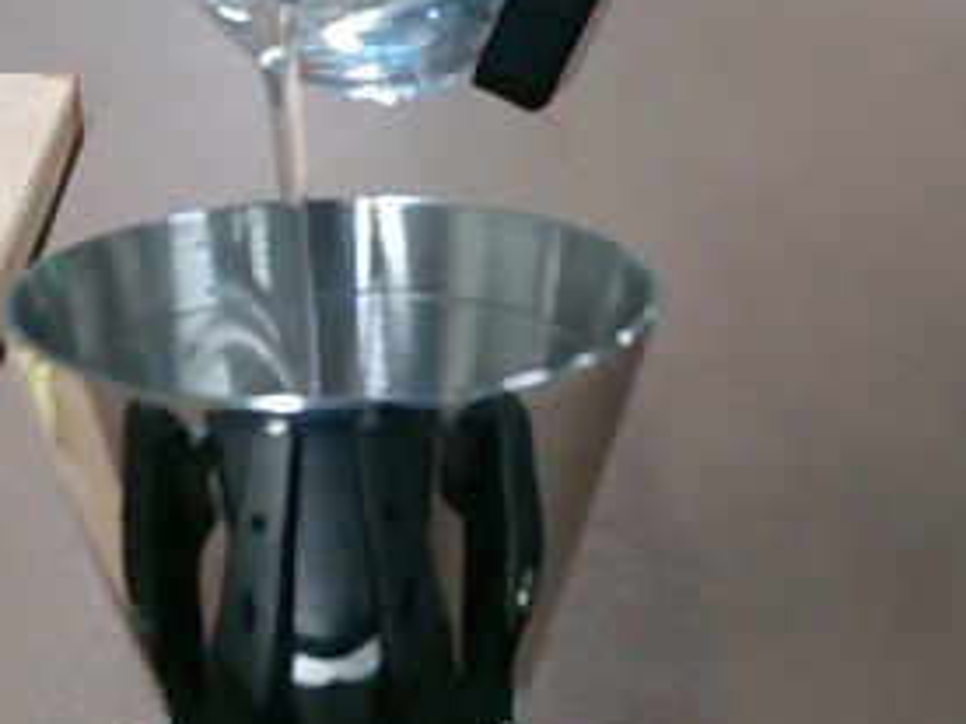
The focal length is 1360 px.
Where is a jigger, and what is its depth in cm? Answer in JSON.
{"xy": [330, 417], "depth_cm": 9.0}
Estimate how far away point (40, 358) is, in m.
0.101
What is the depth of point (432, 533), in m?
0.095
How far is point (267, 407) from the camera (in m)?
0.089
